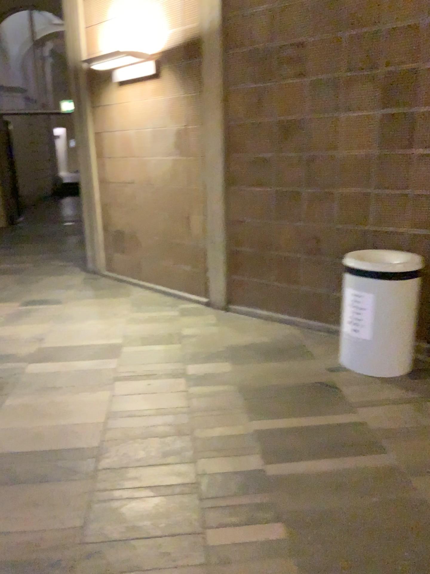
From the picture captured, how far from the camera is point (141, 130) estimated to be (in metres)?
4.45

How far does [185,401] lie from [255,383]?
0.47 metres

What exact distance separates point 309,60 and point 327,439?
2498 millimetres

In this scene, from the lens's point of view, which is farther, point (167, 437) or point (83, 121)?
point (83, 121)

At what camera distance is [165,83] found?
414 centimetres

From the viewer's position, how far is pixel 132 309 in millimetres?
4402

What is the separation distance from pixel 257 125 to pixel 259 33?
0.64 m

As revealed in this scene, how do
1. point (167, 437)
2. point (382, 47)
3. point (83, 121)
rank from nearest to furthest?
point (167, 437), point (382, 47), point (83, 121)

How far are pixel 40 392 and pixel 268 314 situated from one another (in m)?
1.89

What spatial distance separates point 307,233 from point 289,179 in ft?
1.39

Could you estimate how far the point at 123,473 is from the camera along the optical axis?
7.02 feet

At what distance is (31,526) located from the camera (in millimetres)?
1834

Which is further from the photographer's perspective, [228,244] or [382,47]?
[228,244]

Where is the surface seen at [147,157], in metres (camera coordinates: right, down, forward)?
(-0.62, -1.15, 4.45)

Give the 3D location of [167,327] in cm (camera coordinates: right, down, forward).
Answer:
(-38, 39, 395)

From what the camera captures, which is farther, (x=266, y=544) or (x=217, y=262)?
(x=217, y=262)

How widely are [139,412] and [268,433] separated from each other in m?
0.73

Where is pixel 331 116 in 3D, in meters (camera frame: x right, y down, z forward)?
(0.81, -1.13, 3.30)

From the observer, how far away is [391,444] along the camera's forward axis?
2324 millimetres

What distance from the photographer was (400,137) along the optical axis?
3078mm

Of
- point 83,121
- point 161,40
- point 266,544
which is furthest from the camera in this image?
point 83,121

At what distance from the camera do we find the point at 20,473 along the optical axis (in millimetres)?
2152

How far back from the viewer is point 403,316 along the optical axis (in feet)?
10.2
